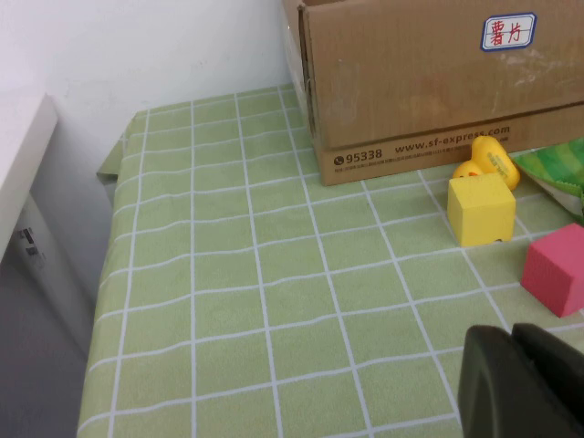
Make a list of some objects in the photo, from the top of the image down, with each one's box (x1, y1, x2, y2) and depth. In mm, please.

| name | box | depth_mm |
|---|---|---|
| brown cardboard box | [282, 0, 584, 185] | 418 |
| yellow rubber duck | [453, 136, 520, 190] | 423 |
| green snack bag | [514, 138, 584, 224] | 416 |
| yellow cube | [447, 173, 516, 246] | 387 |
| pink cube | [521, 224, 584, 318] | 339 |

